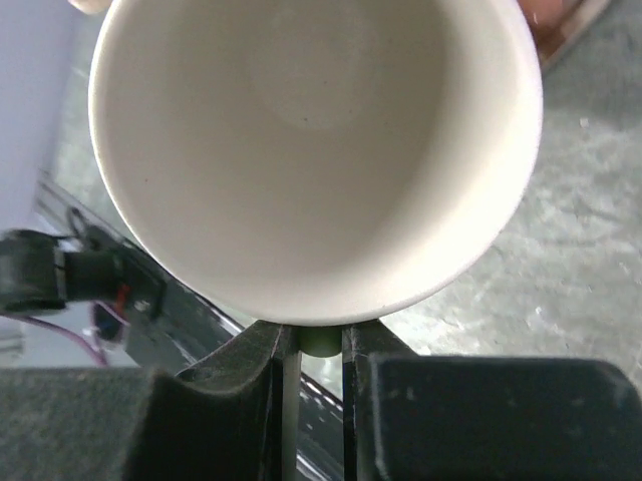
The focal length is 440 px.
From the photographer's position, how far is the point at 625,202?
23.3 cm

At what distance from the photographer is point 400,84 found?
0.352ft

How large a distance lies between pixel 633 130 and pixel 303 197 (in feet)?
0.727

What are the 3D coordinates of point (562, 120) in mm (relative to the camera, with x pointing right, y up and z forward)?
(147, 73, 254)

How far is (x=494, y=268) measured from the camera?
0.916 feet

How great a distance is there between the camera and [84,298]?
20.69 inches

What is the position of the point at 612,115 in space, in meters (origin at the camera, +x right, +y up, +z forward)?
(0.167, 0.072, 0.238)

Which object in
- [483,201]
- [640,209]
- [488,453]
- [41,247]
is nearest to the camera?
[488,453]

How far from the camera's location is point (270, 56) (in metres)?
0.112

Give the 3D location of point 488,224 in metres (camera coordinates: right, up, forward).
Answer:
(0.032, 0.003, 0.083)

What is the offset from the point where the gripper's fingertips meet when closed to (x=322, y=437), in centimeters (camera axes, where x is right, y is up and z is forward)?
(-0.1, -14.4, 20.8)

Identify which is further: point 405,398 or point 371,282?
point 371,282

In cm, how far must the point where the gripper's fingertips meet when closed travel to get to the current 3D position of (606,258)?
18.4

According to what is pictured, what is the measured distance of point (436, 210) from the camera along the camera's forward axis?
9.4 centimetres

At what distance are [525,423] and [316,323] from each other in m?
0.068

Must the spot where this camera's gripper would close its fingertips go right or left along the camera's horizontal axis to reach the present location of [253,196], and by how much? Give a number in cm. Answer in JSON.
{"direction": "left", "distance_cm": 1.9}

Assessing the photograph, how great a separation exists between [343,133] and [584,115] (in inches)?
7.93

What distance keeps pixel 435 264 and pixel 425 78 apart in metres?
0.043

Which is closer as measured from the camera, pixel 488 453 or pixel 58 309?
pixel 488 453

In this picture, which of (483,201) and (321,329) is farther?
(321,329)

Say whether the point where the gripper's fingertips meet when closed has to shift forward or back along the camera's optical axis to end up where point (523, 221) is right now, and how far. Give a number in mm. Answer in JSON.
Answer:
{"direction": "forward", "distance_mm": 119}

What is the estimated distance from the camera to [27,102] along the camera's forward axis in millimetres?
680

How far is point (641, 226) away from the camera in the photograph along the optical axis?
22.9cm

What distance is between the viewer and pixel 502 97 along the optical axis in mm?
78

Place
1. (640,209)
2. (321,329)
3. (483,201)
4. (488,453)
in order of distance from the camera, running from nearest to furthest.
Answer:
(488,453) < (483,201) < (321,329) < (640,209)

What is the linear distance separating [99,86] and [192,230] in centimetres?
3.3

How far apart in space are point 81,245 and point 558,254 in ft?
2.003
